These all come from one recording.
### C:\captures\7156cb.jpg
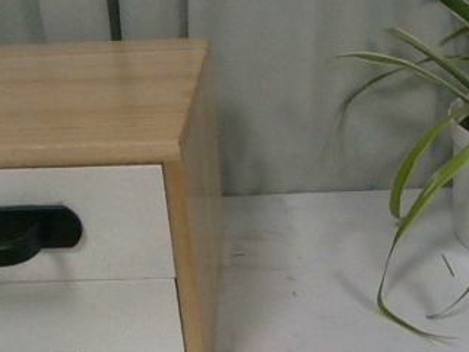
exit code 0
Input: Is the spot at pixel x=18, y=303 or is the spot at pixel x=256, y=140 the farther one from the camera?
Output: The spot at pixel x=256, y=140
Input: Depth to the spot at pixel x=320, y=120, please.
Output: About 674 mm
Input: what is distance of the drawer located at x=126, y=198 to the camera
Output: About 342 mm
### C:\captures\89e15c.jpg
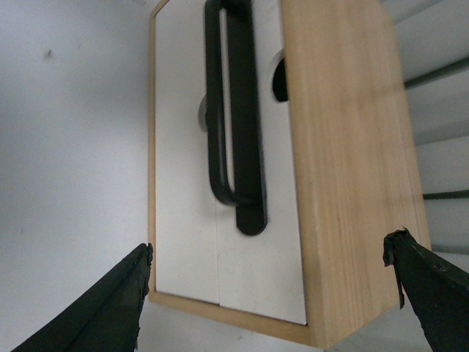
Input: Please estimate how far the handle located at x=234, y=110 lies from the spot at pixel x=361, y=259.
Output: About 140 mm
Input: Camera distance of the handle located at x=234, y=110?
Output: About 210 mm
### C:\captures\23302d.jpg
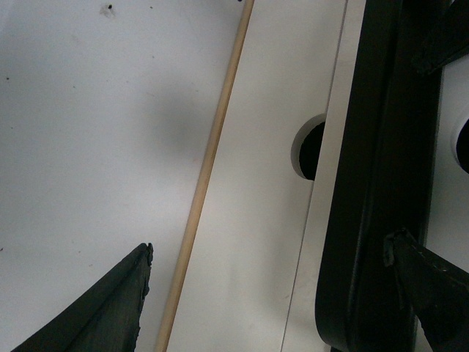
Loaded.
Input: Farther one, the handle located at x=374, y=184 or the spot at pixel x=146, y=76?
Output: The spot at pixel x=146, y=76
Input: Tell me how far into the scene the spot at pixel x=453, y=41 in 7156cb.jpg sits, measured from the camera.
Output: About 625 mm
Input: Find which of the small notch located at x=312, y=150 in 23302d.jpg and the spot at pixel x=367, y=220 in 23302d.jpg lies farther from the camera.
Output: The small notch located at x=312, y=150 in 23302d.jpg
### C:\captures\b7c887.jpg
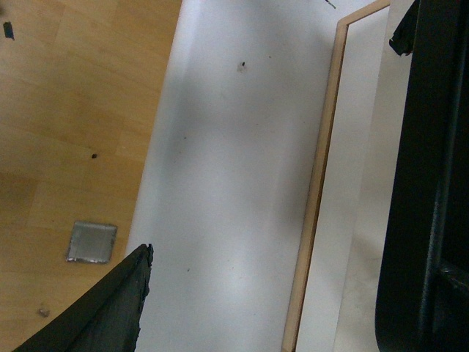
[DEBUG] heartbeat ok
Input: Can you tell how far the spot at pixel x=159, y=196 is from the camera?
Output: About 215 mm
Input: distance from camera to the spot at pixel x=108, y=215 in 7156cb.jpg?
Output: About 348 mm
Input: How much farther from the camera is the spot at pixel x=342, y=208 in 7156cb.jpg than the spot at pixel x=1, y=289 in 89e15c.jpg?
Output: 462 mm
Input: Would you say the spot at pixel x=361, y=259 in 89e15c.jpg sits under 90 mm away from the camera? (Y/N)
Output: N
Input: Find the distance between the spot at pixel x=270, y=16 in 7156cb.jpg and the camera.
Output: About 612 mm
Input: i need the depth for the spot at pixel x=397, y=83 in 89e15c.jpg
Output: About 381 mm
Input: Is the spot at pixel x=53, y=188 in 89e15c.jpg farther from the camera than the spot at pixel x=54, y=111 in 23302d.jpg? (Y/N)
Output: Y
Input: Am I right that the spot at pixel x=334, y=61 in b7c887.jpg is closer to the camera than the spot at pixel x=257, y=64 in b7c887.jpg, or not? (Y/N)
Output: N
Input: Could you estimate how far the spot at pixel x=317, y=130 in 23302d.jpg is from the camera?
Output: About 174 mm
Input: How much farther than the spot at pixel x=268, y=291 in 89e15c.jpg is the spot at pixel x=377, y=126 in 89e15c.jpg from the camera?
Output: About 99 mm
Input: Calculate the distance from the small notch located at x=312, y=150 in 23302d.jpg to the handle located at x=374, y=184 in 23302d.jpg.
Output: About 77 mm
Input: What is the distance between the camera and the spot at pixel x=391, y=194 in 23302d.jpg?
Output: About 102 mm
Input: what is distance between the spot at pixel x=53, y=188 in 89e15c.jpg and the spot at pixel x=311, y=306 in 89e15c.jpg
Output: About 246 mm
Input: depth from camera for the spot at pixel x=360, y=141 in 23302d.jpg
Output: About 105 mm
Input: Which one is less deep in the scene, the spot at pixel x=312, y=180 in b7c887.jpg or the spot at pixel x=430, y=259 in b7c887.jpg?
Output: The spot at pixel x=430, y=259 in b7c887.jpg
